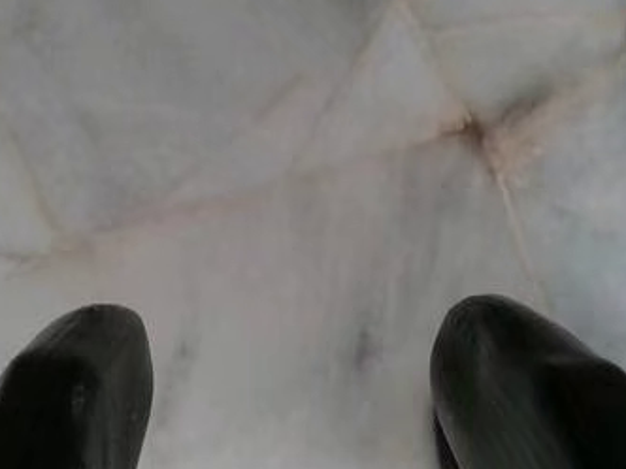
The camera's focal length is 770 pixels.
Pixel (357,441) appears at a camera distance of 0.662 m.
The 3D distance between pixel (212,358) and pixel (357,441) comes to 0.147 m.
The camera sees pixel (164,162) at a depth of 0.706 m.
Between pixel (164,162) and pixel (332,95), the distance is 0.166 m.
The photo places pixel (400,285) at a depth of 0.682 m.
